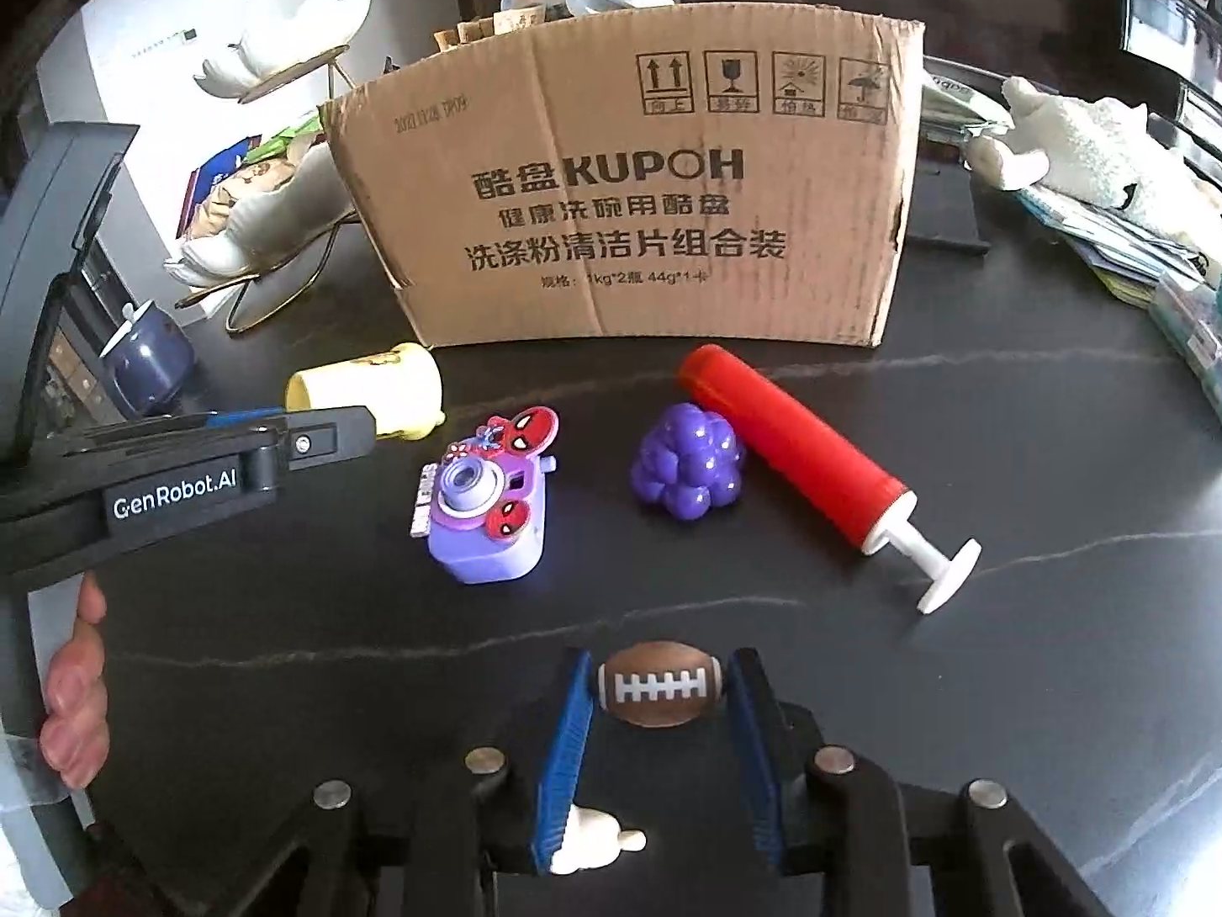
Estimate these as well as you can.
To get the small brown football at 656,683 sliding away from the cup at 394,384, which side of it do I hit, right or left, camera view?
left
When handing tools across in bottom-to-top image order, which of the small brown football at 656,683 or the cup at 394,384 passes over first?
the small brown football
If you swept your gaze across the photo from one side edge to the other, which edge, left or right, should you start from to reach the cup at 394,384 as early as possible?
left
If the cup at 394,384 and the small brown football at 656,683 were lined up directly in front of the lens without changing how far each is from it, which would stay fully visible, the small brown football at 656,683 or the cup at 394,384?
the small brown football
